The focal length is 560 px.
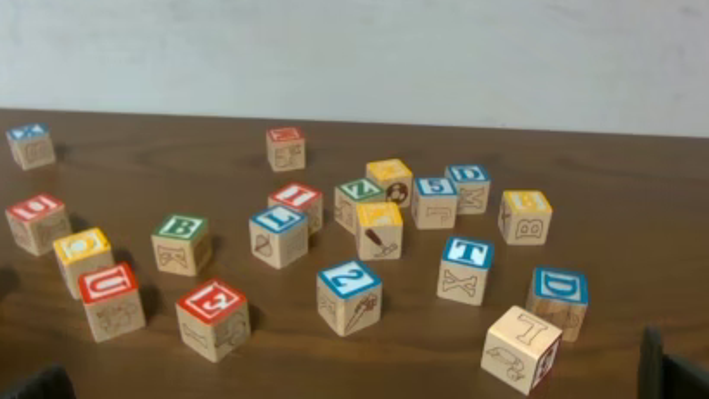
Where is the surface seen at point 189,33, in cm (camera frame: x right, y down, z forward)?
(-17.2, -17.3, 58.6)

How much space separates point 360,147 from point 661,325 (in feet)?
1.031

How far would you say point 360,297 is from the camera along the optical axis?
1.078ft

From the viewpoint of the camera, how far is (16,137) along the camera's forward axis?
0.500 m

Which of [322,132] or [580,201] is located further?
[322,132]

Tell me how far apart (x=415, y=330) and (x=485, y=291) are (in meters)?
0.064

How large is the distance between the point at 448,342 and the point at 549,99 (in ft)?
1.185

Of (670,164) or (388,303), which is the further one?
(670,164)

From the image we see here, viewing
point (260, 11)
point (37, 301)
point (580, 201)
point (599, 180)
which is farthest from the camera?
point (260, 11)

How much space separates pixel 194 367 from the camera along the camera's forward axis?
315 millimetres

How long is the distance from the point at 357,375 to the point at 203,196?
0.770 feet

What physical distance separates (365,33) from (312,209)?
241mm

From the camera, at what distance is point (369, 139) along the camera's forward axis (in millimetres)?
585

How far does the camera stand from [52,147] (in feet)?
1.707

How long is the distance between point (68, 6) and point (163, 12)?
0.100 metres

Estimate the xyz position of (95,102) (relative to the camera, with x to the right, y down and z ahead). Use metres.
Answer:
(-0.291, -0.109, 0.630)

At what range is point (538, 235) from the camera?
42.2cm

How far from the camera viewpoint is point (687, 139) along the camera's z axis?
60.5 centimetres

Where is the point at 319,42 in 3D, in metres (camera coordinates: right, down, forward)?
(-0.037, -0.163, 0.584)

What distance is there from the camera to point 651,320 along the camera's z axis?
14.10 inches

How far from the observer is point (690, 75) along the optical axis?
22.86 inches

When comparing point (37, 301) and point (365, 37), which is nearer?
point (37, 301)

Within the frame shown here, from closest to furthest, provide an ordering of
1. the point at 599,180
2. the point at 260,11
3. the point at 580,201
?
the point at 580,201 → the point at 599,180 → the point at 260,11
